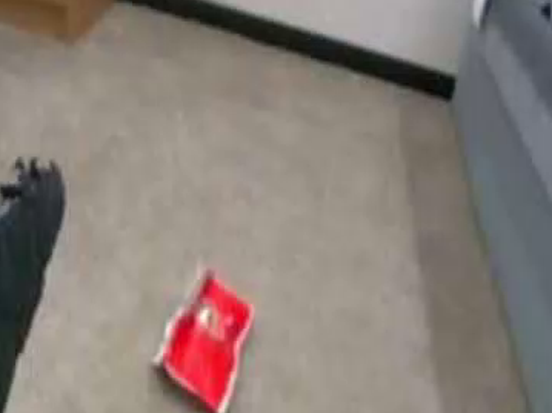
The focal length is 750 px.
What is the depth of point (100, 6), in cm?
163.1
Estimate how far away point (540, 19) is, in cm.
110.0
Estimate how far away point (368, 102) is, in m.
1.657
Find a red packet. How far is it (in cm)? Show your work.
Position in the image: (205, 333)
Edge pixels: (172, 316), (238, 361)
Apparent size = sqrt((238 - 172)**2 + (361 - 316)**2) = 80 px
True size ~ 8.9 cm
Depth = focal length * true size / apparent size = 750 * 8.9 / 80 = 83.4 cm
